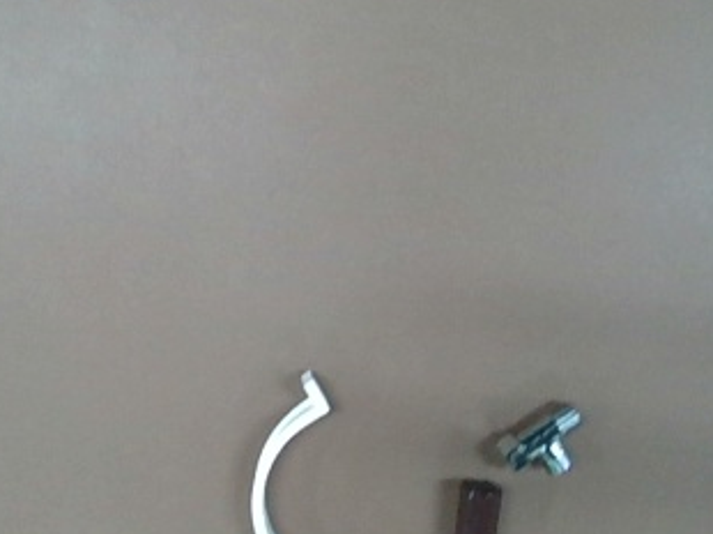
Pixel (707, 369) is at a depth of 0.649 m.
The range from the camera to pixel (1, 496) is 0.631 m.
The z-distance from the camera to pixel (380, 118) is 0.619 m.
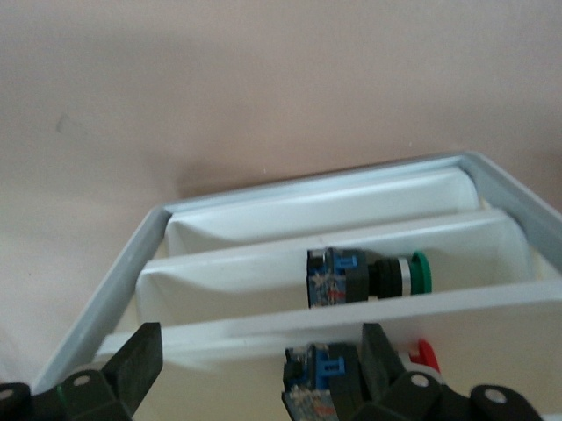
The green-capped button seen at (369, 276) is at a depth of 0.214 m.
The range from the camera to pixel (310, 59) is 0.251 m.
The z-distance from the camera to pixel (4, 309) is 0.425 m.
